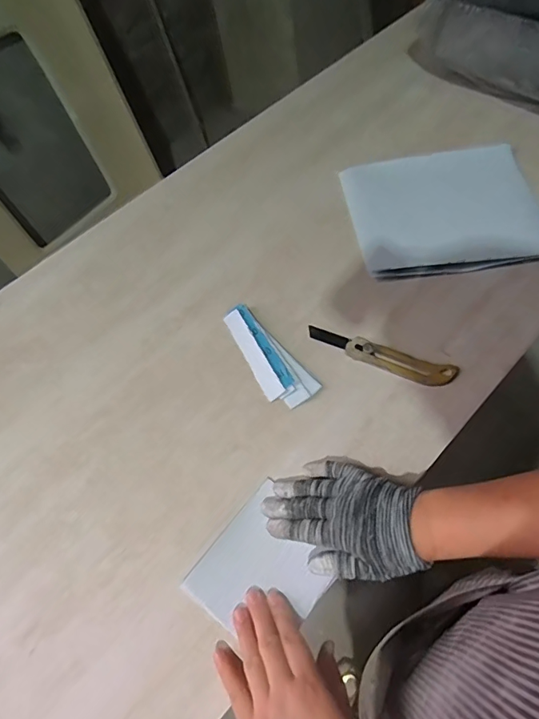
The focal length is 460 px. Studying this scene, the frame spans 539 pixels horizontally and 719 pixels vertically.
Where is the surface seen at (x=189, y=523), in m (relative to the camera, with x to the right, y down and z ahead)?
(-0.087, 0.176, 0.496)

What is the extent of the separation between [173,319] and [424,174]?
0.412 m

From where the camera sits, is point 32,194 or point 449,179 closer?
point 449,179

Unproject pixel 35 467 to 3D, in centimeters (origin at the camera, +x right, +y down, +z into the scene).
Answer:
(-27.2, 12.5, 53.6)

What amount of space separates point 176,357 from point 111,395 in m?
0.091

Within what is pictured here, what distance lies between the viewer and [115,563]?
1.570 ft

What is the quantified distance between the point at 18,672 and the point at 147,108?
1.800 meters

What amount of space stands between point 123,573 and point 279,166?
1.896ft

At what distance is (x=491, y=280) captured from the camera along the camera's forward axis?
2.012ft

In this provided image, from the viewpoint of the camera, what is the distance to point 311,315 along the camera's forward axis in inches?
23.79

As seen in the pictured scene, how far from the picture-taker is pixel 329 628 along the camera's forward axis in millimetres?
1134

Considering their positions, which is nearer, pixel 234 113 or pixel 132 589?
pixel 132 589

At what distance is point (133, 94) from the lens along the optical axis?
166.9 centimetres

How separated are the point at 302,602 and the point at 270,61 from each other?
181.3 centimetres

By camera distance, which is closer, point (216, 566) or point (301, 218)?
point (216, 566)

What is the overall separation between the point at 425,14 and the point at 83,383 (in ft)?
2.447

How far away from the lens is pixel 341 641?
3.701ft

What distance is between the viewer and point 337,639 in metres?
1.130

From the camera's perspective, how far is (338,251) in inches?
25.46

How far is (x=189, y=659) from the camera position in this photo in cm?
43.8

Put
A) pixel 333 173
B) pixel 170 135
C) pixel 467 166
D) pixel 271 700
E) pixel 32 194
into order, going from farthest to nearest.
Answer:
1. pixel 170 135
2. pixel 32 194
3. pixel 333 173
4. pixel 467 166
5. pixel 271 700

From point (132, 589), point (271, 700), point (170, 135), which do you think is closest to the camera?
point (271, 700)

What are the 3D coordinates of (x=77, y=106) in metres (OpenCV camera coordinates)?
(-0.585, -0.767, 1.400)
